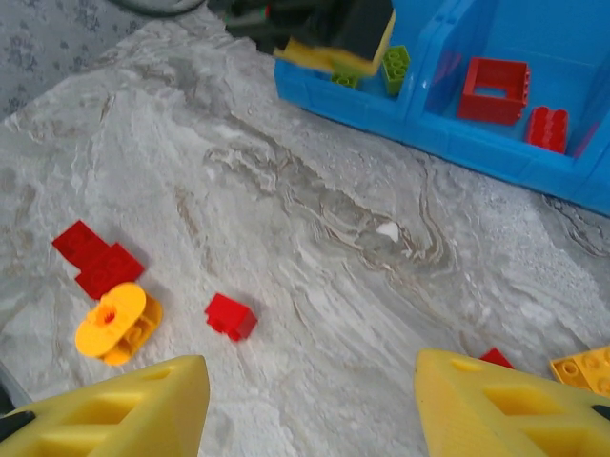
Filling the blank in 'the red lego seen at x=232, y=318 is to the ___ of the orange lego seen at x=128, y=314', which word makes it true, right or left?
right
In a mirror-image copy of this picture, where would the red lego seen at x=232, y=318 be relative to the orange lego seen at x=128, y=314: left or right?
left
